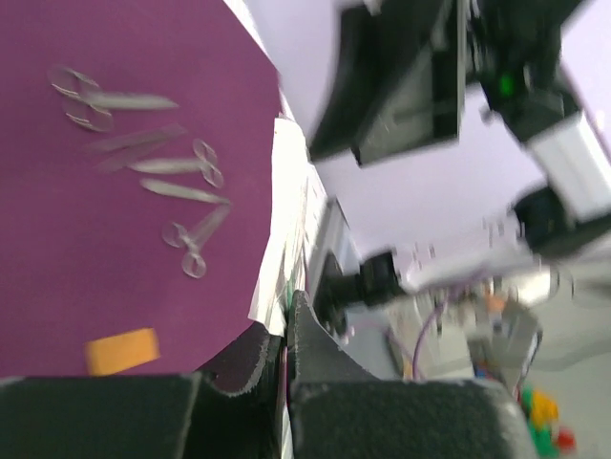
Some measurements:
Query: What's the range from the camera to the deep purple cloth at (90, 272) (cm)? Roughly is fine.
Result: Approximately 26 cm
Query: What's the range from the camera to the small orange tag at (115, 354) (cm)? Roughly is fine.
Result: Approximately 27 cm
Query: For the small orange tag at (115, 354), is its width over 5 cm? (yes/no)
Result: No
